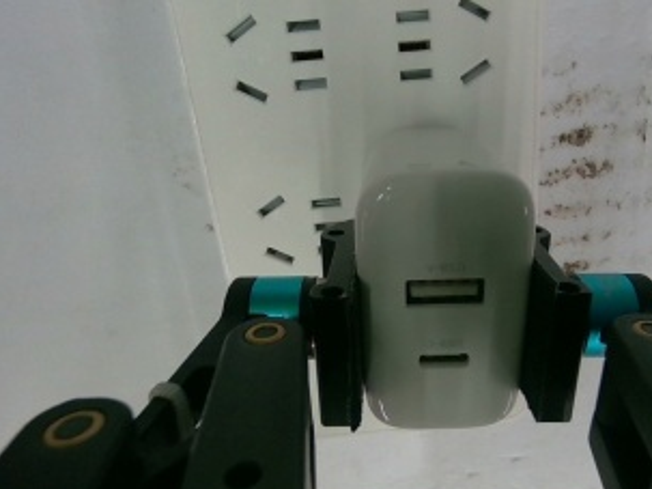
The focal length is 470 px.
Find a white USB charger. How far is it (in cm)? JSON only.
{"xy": [444, 324], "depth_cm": 9.0}
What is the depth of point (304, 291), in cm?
9.1
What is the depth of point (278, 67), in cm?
11.0
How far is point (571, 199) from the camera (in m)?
0.153
